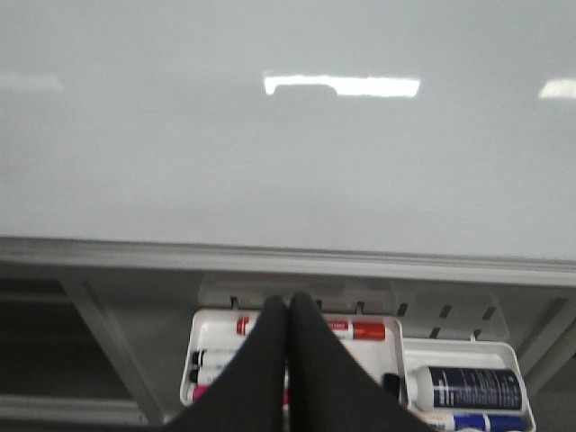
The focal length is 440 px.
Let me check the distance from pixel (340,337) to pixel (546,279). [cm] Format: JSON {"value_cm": 20.0}
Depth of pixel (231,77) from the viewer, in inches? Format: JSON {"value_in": 10.7}
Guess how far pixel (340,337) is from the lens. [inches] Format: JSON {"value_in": 17.0}
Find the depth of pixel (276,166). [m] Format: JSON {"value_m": 0.288}
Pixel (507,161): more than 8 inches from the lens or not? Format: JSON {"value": true}
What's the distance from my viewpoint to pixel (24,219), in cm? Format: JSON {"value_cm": 31.0}
